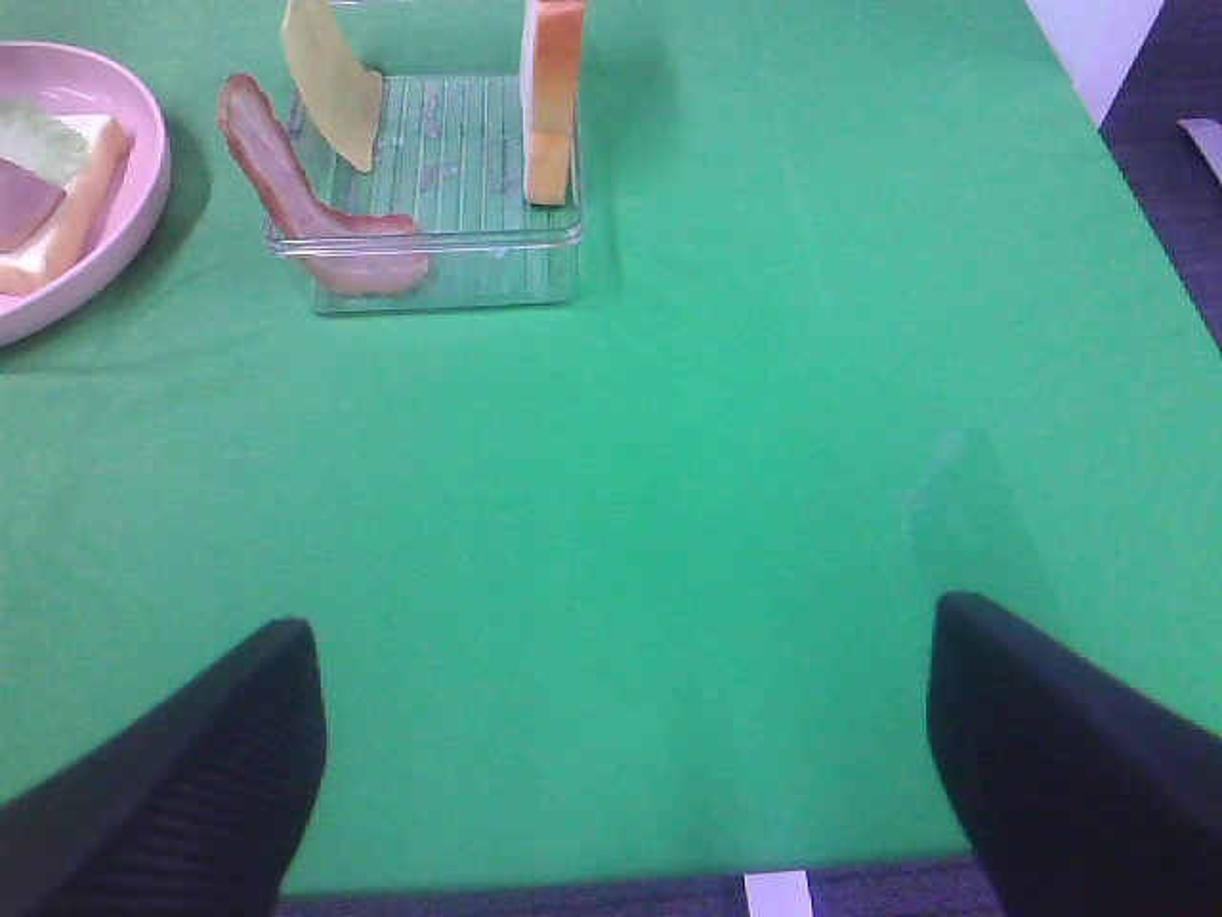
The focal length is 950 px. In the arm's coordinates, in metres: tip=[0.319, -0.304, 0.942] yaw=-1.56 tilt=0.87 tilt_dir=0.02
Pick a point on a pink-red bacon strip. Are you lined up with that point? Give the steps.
Pink-red bacon strip: at (256, 138)
Where the gripper would land if lowered vertically: (601, 844)
Gap right in the image ≈ -0.139 m
Gap up in the image ≈ 0.259 m
Image right, in the arm's axes = (cos(yaw), sin(yaw)) = (cos(-1.56), sin(-1.56)) = (0.011, -1.000)
Image up, in the arm's axes = (-sin(yaw), cos(yaw)) = (1.000, 0.011)
Move = gap right * image right + gap up * image up = -0.139 * (0.011, -1.000) + 0.259 * (1.000, 0.011) = (0.257, 0.142) m
New position = tip + move = (0.319, -0.304) + (0.257, 0.142) = (0.576, -0.162) m
Distance to move = sqrt(0.257^2 + 0.142^2) = 0.294 m
Lined up (within 0.02 m)? 0.294 >= 0.02, so no
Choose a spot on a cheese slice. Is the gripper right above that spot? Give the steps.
Cheese slice: at (340, 94)
Where the gripper would land if lowered vertically: (601, 844)
Gap right in the image ≈ -0.129 m
Gap up in the image ≈ 0.345 m
Image right, in the arm's axes = (cos(yaw), sin(yaw)) = (cos(-1.56), sin(-1.56)) = (0.011, -1.000)
Image up, in the arm's axes = (-sin(yaw), cos(yaw)) = (1.000, 0.011)
Move = gap right * image right + gap up * image up = -0.129 * (0.011, -1.000) + 0.345 * (1.000, 0.011) = (0.344, 0.133) m
New position = tip + move = (0.319, -0.304) + (0.344, 0.133) = (0.663, -0.171) m
Distance to move = sqrt(0.344^2 + 0.133^2) = 0.369 m
Lined up (within 0.02 m)? 0.369 >= 0.02, so no
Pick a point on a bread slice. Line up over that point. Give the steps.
Bread slice: at (548, 75)
Where the gripper would land if lowered vertically: (601, 844)
Gap right in the image ≈ -0.022 m
Gap up in the image ≈ 0.295 m
Image right, in the arm's axes = (cos(yaw), sin(yaw)) = (cos(-1.56), sin(-1.56)) = (0.011, -1.000)
Image up, in the arm's axes = (-sin(yaw), cos(yaw)) = (1.000, 0.011)
Move = gap right * image right + gap up * image up = -0.022 * (0.011, -1.000) + 0.295 * (1.000, 0.011) = (0.295, 0.025) m
New position = tip + move = (0.319, -0.304) + (0.295, 0.025) = (0.614, -0.279) m
Distance to move = sqrt(0.295^2 + 0.025^2) = 0.296 m
Lined up to begin with (within 0.02 m)? 0.296 >= 0.02, so no
